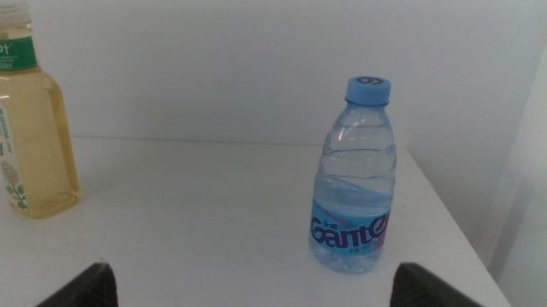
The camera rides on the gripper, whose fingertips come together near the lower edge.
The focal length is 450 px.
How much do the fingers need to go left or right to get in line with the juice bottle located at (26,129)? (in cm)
left: 19.3

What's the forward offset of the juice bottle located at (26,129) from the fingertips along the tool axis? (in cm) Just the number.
29.6

